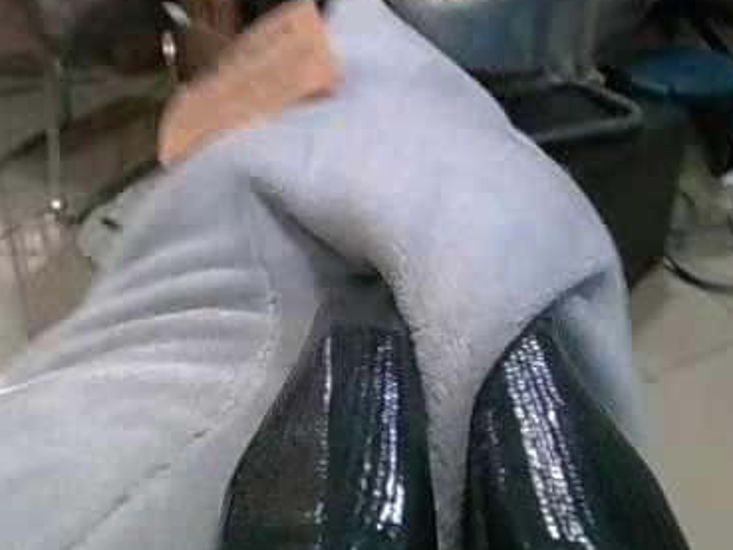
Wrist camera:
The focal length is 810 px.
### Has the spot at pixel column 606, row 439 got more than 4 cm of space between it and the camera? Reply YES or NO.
YES

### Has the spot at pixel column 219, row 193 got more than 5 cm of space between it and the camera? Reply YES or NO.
YES

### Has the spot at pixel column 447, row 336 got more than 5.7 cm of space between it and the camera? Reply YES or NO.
YES

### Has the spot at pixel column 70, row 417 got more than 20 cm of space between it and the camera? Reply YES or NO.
NO

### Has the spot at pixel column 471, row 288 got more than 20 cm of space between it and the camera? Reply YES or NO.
NO

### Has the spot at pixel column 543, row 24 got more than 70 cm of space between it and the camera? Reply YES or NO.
YES

